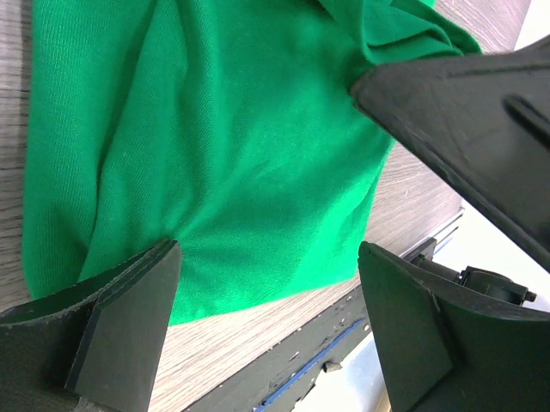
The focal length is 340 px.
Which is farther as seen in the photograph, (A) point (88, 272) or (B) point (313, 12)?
(B) point (313, 12)

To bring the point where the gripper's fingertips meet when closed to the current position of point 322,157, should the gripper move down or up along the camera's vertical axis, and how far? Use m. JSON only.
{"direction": "up", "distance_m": 0.044}

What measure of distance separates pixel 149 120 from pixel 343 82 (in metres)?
0.094

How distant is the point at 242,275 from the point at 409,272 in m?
0.086

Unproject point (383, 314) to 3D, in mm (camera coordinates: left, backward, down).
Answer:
(-37, -116, 37)

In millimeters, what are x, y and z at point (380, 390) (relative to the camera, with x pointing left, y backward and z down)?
(-206, -659, 362)

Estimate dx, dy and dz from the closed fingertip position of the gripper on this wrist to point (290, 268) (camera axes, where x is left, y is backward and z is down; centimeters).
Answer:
(-1.1, -3.2, 1.4)

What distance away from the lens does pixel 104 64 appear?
0.104 m

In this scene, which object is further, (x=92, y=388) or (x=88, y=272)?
(x=88, y=272)

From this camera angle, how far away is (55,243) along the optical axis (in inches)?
4.42

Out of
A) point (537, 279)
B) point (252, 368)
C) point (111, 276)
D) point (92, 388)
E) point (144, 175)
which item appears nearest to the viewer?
point (92, 388)

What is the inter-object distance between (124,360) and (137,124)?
0.245ft

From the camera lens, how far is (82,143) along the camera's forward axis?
107mm

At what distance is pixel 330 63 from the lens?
0.500 feet

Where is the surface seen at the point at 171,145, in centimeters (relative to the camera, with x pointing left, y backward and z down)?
(3.9, -12.6, -2.3)

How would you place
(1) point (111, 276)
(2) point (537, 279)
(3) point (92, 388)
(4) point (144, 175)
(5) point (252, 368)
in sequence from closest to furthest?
(3) point (92, 388), (1) point (111, 276), (4) point (144, 175), (5) point (252, 368), (2) point (537, 279)

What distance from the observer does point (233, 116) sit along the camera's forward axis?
13.8 centimetres

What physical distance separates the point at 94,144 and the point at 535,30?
2.475ft

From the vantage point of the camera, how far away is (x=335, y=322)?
0.358m

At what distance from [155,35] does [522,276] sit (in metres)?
0.802

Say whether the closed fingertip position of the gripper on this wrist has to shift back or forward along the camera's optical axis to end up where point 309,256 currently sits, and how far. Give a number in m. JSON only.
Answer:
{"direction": "forward", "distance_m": 0.042}

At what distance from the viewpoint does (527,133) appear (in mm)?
82

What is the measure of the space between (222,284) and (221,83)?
9.1 cm

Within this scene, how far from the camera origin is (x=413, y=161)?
1.242ft

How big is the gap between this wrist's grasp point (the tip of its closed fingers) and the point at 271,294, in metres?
0.046

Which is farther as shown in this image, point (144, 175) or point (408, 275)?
point (144, 175)

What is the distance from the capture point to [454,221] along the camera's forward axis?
69.1 cm
